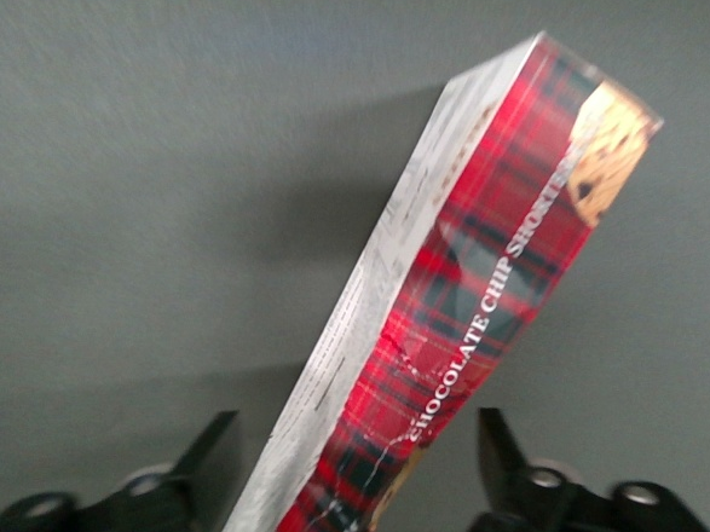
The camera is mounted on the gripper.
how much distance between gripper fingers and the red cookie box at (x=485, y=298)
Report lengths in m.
I'd put it at 0.072 m.

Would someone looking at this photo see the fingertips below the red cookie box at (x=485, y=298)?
Yes.

